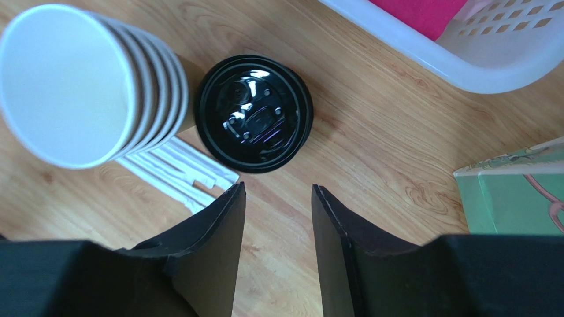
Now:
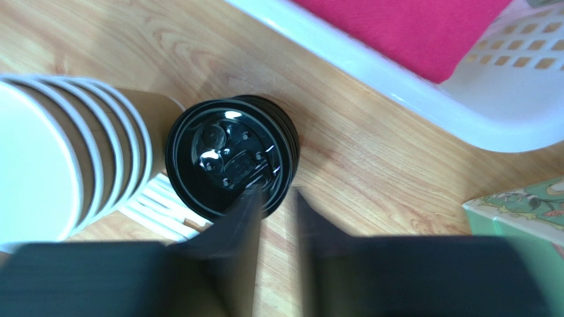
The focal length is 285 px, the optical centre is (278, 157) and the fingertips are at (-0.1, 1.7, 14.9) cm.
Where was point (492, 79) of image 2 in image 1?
[479, 45]
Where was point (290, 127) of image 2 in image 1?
[306, 88]
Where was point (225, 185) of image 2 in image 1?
[246, 138]
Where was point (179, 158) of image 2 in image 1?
[207, 110]
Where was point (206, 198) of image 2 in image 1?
[228, 149]
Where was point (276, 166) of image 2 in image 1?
[293, 121]
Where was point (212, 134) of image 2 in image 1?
[237, 90]
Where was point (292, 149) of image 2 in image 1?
[309, 106]
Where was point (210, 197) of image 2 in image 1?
[231, 149]
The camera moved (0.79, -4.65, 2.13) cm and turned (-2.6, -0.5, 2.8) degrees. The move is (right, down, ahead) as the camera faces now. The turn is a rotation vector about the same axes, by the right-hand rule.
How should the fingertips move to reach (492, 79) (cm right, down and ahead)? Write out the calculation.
In image 1: (479, 45)
Lens distortion: small
With the camera's turn undone = (479, 45) rotated by (2.6, 0.5, -2.8) degrees = (481, 19)
Disparity in y = 19 - 79 = -60 px
Pixels from centre = 19 - 157 = -138 px
Depth = (focal length · move down - pixels from centre · move ahead) / disparity = (285 · (-4.65) - (-138) · 2.13) / (-60) = (-1325.25 - (-293.94)) / (-60) = -1031.31 / (-60) = 17.2 cm
Right of the camera ≈ 13.1 cm
Down from the camera ≈ -4.8 cm
From the fingertips = (right, down, depth) - fingertips = (13.1, -4.8, 17.2) - (-0.1, 1.7, 14.9) = (13.2, -6.5, 2.3) cm
Between the fingers? no
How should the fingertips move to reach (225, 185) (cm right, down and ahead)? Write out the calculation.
In image 1: (246, 138)
Lens distortion: small
With the camera's turn undone = (246, 138) rotated by (2.6, 0.5, -2.8) degrees = (247, 127)
Disparity in y = 127 - 185 = -58 px
Pixels from centre = 127 - 157 = -30 px
Depth = (focal length · move down - pixels from centre · move ahead) / disparity = (285 · (-4.65) - (-30) · 2.13) / (-58) = (-1325.25 - (-63.9)) / (-58) = -1261.35 / (-58) = 21.7 cm
Right of the camera = (x - centre x) · depth / focal length = (225 - 278) · 21.7 / 285 = -4.0 cm
Down from the camera = (y - centre y) · depth / focal length = (185 - 157) · 21.7 / 285 = 2.1 cm
From the fingertips = (right, down, depth) - fingertips = (-4.0, 2.1, 21.7) - (-0.1, 1.7, 14.9) = (-3.9, 0.4, 6.8) cm
Between the fingers? no
